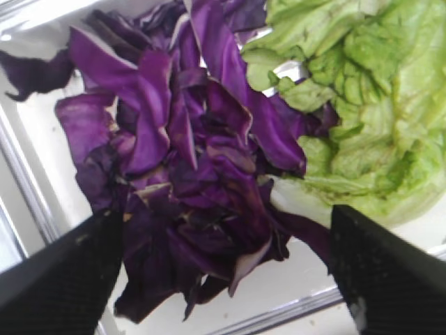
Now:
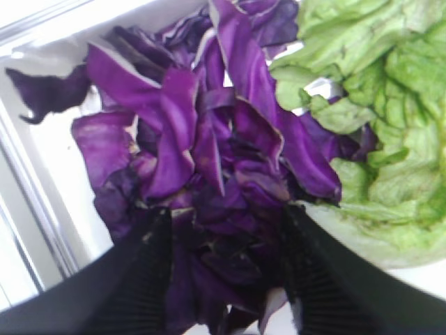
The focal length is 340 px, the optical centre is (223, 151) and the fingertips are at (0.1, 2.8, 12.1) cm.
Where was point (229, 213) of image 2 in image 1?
[202, 187]
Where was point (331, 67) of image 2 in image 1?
[294, 49]
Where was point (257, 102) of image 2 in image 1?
[229, 83]
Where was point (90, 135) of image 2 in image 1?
[72, 114]
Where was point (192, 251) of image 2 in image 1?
[168, 224]
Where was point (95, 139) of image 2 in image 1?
[77, 118]
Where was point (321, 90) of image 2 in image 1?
[290, 73]
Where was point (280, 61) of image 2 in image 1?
[249, 45]
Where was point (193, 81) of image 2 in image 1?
[166, 61]
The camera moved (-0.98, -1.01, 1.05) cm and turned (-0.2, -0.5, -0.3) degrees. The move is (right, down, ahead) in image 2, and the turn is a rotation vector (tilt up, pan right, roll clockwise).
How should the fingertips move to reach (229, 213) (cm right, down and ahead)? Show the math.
Same point in image 1: (202, 187)
Lens distortion: small
With the camera's turn undone = (202, 187) rotated by (0.2, 0.5, 0.3) degrees = (205, 186)
Disparity in y = 186 - 213 = -27 px
Pixels from centre = 186 - 151 = 35 px
Depth = (focal length * move down - pixels from centre * move ahead) / disparity = (340 * (-1.01) - 35 * 1.05) / (-27) = (-343.4 - 36.75) / (-27) = -380.15 / (-27) = 14.1 cm
Right of the camera = (x - centre x) * depth / focal length = (229 - 223) * 14.1 / 340 = 0.2 cm
Down from the camera = (y - centre y) * depth / focal length = (213 - 151) * 14.1 / 340 = 2.6 cm
From the fingertips = (right, down, depth) - fingertips = (0.2, 2.6, 14.1) - (0.1, 2.8, 12.1) = (0.1, -0.2, 2.0) cm
If I closed now, would that point be between the fingertips? no
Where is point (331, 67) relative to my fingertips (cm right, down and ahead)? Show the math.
Same point in image 1: (294, 49)
Lens distortion: small
With the camera's turn undone = (294, 49) rotated by (0.2, 0.5, 0.3) degrees = (298, 48)
Disparity in x = 298 - 331 = -33 px
Pixels from centre = 298 - 223 = 75 px
Depth = (focal length * move right - pixels from centre * move ahead) / disparity = (340 * (-0.98) - 75 * 1.05) / (-33) = (-333.2 - 78.75) / (-33) = -411.95 / (-33) = 12.5 cm
Right of the camera = (x - centre x) * depth / focal length = (331 - 223) * 12.5 / 340 = 4.0 cm
Down from the camera = (y - centre y) * depth / focal length = (67 - 151) * 12.5 / 340 = -3.1 cm
From the fingertips = (right, down, depth) - fingertips = (4.0, -3.1, 12.5) - (0.1, 2.8, 12.1) = (3.9, -5.9, 0.4) cm
If I closed now, would that point be between the fingertips? no
